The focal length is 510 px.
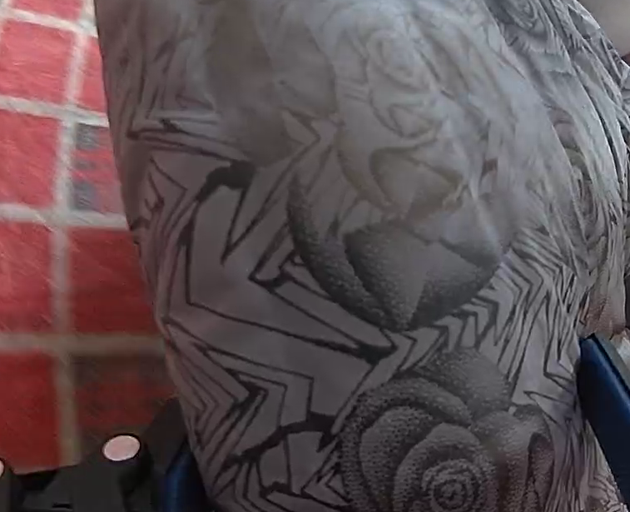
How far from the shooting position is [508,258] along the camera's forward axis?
0.085 m

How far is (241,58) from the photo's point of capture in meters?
0.077

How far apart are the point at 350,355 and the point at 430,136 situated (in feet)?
0.122

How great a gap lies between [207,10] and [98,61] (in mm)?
158

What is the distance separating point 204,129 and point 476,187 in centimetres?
4.6

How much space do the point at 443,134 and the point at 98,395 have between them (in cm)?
14.2

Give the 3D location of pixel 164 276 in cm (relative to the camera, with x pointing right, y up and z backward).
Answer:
(-2.4, -0.4, -8.0)

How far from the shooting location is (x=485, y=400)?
8.0 centimetres

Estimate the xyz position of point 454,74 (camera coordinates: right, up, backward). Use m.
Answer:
(0.025, 0.033, -0.087)

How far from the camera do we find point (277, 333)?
0.075 m

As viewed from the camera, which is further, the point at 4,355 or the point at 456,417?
the point at 4,355

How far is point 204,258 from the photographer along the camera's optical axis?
0.076 metres

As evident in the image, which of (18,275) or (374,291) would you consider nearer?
(374,291)

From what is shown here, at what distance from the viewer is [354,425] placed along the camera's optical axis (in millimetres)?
75

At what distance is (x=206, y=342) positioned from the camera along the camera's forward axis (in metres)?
0.077

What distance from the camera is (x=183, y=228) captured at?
0.077 meters

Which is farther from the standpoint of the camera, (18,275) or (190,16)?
(18,275)

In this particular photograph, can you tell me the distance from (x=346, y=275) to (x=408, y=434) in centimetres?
2.7

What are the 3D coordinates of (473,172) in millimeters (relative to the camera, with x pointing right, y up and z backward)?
(27, 14, -83)

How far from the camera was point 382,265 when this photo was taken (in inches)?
2.98

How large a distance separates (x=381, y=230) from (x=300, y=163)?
0.016 meters
